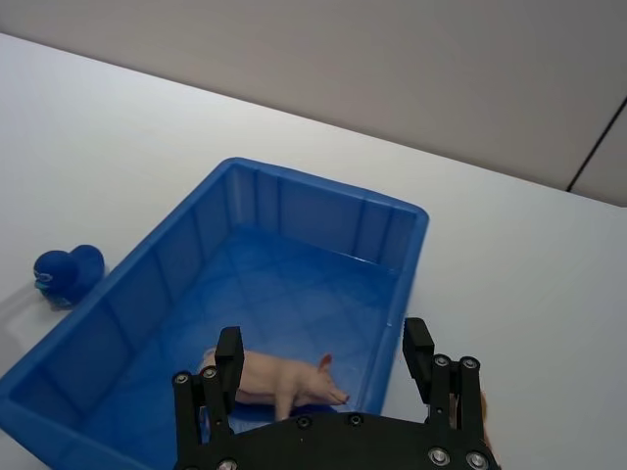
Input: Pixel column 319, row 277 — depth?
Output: roughly 33.4 centimetres
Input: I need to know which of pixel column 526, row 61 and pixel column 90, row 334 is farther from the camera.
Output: pixel column 526, row 61
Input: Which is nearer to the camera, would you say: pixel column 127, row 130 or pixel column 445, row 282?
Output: pixel column 445, row 282
